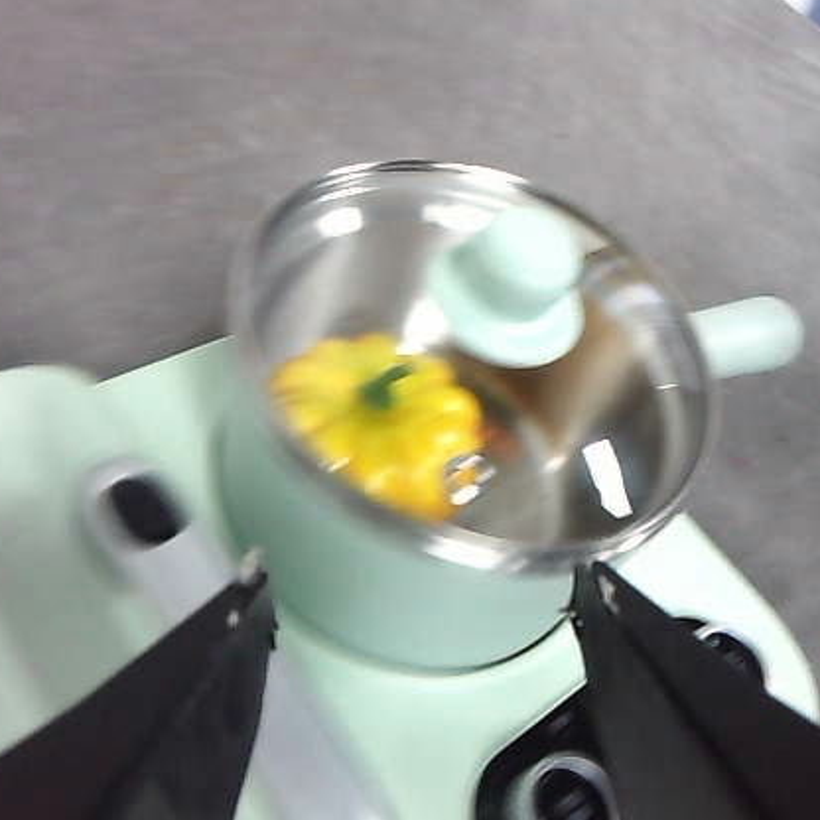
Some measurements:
Would a small leftward shift of the gripper, as seen by the wrist camera, take it away from or toward the lid at (523, 428)?
Away from.
Turn the image upside down: which of the small mint-green knob at (505, 288) or the lid at (523, 428) would now appear higher?
The lid.
